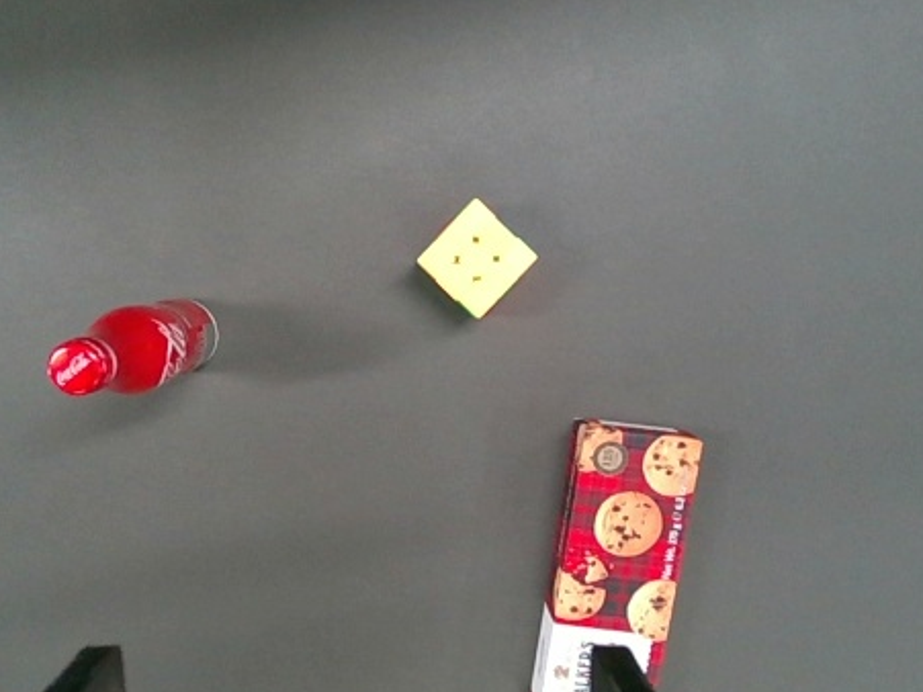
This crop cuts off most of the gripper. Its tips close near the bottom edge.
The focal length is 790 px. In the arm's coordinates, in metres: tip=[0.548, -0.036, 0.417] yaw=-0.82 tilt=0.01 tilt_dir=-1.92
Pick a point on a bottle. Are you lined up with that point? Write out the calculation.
Bottle: at (140, 347)
Where the gripper would land: (385, 382)
Gap right in the picture ≈ -0.137 m
Gap up in the picture ≈ 0.040 m
Picture right, in the arm's axes = (cos(yaw), sin(yaw)) = (cos(-0.82), sin(-0.82)) = (0.682, -0.731)
Picture up, in the arm's axes = (-sin(yaw), cos(yaw)) = (0.731, 0.682)
Move = gap right · picture right + gap up · picture up = -0.137 · (0.682, -0.731) + 0.040 · (0.731, 0.682) = (-0.064, 0.127) m
New position = tip + move = (0.548, -0.036) + (-0.064, 0.127) = (0.484, 0.091) m
Length of the move = √((-0.064)² + 0.127²) = 0.142 m
Lined up (within 0.02 m)? 0.142 ≥ 0.02, so no
